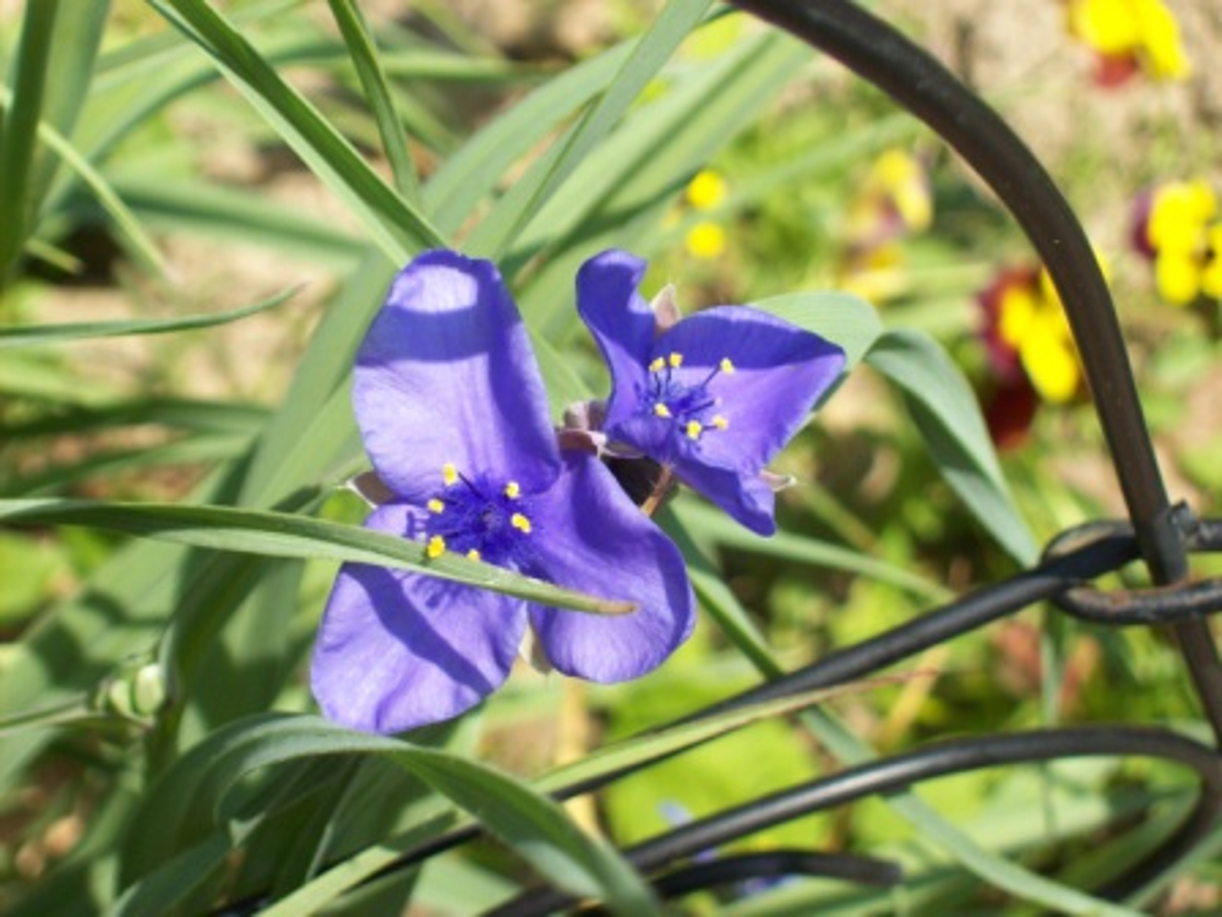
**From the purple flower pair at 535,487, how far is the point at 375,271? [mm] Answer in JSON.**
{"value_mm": 80}

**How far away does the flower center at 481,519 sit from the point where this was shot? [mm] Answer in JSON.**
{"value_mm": 308}

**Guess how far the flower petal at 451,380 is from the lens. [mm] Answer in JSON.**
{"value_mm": 294}

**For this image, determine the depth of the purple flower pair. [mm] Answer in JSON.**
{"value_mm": 301}

